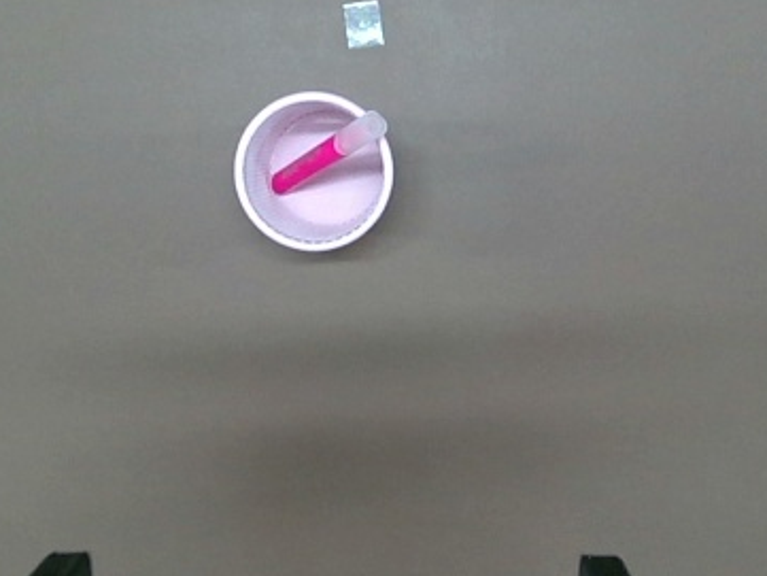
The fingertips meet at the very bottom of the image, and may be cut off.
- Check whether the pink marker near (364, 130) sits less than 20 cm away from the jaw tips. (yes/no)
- No
